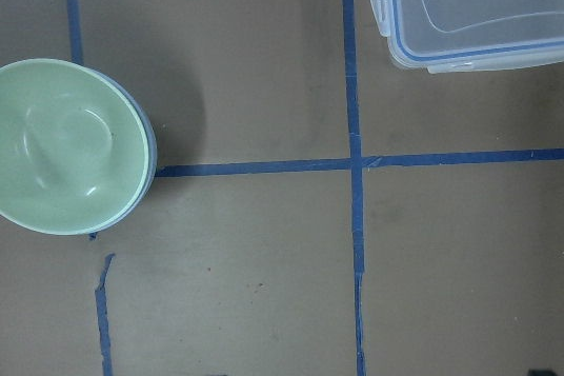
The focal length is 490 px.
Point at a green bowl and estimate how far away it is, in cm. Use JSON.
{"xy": [78, 144], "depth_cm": 43.4}
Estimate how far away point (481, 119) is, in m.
0.441
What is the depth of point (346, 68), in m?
0.438
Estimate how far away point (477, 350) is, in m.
0.468
